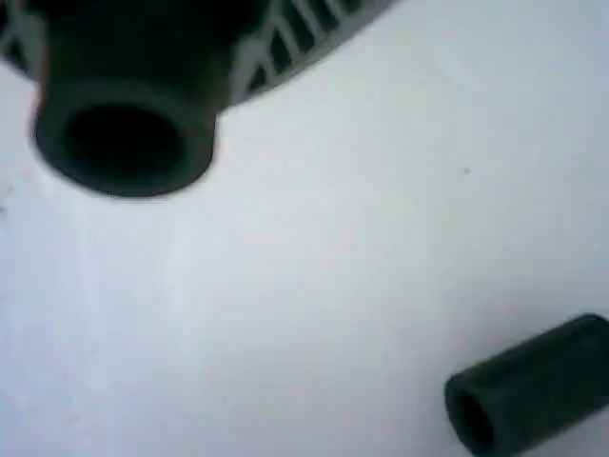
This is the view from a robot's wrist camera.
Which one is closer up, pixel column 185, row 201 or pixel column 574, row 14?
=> Pixel column 574, row 14
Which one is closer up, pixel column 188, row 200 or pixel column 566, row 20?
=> Pixel column 566, row 20
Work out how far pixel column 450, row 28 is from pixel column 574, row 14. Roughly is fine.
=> 5 cm
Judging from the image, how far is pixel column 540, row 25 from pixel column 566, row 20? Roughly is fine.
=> 1 cm
